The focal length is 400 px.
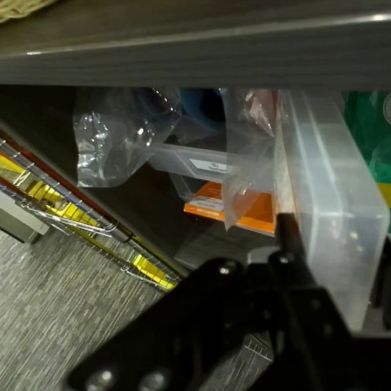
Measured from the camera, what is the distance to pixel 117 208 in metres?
0.56

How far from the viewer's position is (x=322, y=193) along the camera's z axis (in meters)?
0.13

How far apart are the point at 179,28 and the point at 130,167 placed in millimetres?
336

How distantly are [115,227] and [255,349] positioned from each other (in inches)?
46.65

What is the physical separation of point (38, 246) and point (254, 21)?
3.60m

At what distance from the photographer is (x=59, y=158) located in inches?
19.21

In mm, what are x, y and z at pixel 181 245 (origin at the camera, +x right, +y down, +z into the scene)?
(-21, 79, 644)

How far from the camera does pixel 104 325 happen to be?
2.52 meters

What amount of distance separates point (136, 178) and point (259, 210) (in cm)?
18.0

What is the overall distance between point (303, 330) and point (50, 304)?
310.8 centimetres

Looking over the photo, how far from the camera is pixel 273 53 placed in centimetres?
12.6

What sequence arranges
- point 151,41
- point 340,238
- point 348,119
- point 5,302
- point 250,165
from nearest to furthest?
point 340,238 < point 151,41 < point 348,119 < point 250,165 < point 5,302

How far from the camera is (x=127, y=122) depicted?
1.519ft

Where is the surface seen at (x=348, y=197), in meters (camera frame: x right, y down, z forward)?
(0.051, 0.001, 0.127)

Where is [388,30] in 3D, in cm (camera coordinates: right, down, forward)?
(4.9, -4.2, 9.6)

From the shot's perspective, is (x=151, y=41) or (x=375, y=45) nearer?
(x=375, y=45)

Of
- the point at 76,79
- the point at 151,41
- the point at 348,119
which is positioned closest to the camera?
the point at 151,41

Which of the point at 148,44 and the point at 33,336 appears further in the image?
the point at 33,336

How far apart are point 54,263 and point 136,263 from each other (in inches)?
82.99

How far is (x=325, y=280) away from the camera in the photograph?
5.25 inches

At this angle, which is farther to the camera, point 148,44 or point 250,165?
point 250,165

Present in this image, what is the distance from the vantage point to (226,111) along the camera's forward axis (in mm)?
390

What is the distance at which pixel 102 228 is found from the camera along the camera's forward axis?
0.79 metres
